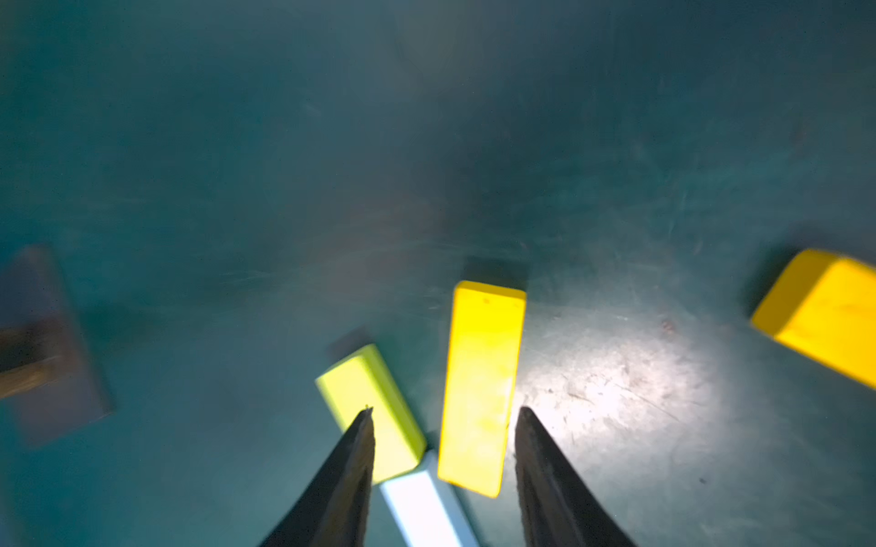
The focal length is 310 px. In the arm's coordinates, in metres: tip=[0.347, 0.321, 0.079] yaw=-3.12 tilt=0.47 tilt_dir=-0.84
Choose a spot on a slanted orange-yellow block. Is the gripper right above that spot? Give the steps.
Slanted orange-yellow block: pixel (482, 379)
Going straight down, the gripper lands at: (470, 373)
Error right in the picture ≈ 0.005 m
Error up in the picture ≈ -0.002 m
Picture right, in the arm's axes = (cos(yaw), sin(yaw)) = (cos(-3.12), sin(-3.12)) = (-1.000, -0.022)
Picture up, in the arm's axes = (-sin(yaw), cos(yaw)) = (0.022, -1.000)
Move = error right * picture right + error up * picture up = 0.005 * (-1.000, -0.022) + (-0.002) * (0.022, -1.000) = (-0.005, 0.002) m
New position = tip + move = (0.347, 0.321) + (-0.005, 0.002) = (0.342, 0.323) m
Distance to move = sqrt((-0.005)^2 + 0.002^2) = 0.005 m
Lined up (within 0.02 m)? 0.005 < 0.02, so yes
